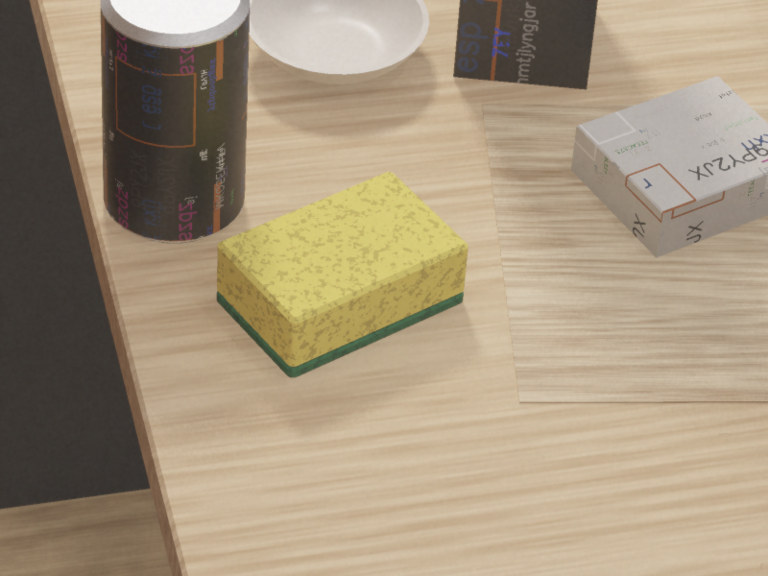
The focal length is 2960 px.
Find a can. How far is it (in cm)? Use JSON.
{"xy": [174, 115], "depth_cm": 130.9}
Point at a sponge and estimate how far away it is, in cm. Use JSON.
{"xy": [341, 274], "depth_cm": 130.2}
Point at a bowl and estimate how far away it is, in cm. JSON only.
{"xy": [338, 36], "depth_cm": 148.0}
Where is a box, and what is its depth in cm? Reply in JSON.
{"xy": [678, 165], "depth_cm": 137.9}
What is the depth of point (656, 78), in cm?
147.5
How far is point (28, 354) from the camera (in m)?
2.086
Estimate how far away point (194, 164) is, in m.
1.330
